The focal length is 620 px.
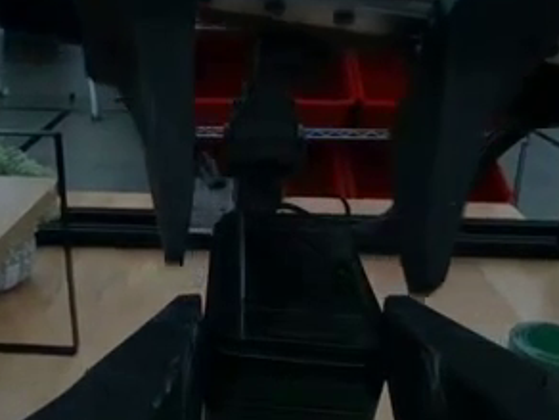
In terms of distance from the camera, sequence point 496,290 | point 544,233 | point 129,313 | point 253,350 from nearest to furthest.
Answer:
point 253,350, point 129,313, point 496,290, point 544,233

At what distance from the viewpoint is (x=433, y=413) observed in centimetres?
8.7

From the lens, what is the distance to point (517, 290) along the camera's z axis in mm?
623

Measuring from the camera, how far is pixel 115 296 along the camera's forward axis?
0.57 meters

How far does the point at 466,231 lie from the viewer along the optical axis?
2.374ft

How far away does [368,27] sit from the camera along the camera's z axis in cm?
17.6

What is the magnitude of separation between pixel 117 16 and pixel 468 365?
10.5 cm

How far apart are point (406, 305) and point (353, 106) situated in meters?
1.89

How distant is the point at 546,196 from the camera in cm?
269.3

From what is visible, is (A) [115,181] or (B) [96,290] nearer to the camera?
(B) [96,290]

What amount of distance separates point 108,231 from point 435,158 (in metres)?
0.58

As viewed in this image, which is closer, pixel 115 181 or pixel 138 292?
pixel 138 292

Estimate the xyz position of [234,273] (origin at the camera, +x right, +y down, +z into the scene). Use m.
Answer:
(-0.008, 0.011, 0.110)

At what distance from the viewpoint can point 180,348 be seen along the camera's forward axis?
0.08m

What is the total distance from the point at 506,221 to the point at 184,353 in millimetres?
722

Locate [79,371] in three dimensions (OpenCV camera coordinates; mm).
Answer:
(-151, 121, 458)

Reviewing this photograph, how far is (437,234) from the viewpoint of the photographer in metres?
0.14

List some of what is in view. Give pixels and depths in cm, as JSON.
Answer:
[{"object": "tin", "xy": [288, 396], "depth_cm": 9.6}]
